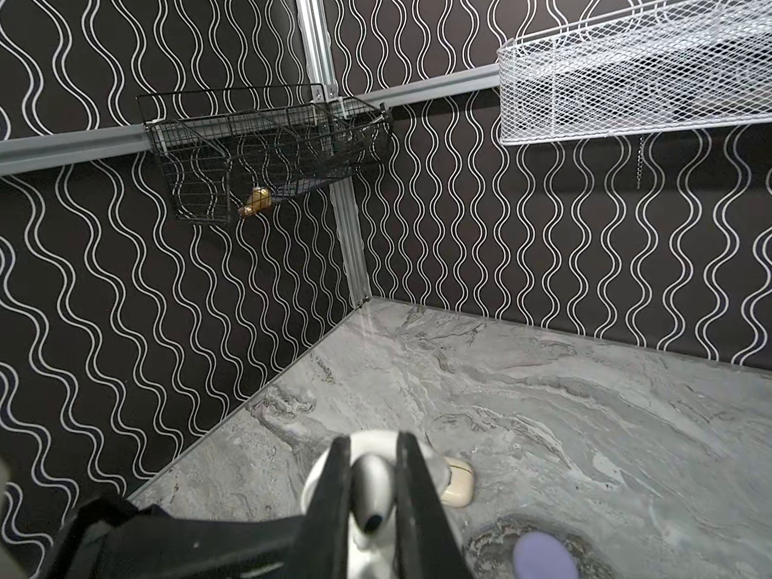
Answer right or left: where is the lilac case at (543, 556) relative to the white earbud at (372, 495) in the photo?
Right.
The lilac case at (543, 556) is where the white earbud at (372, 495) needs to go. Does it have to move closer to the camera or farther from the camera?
Farther.
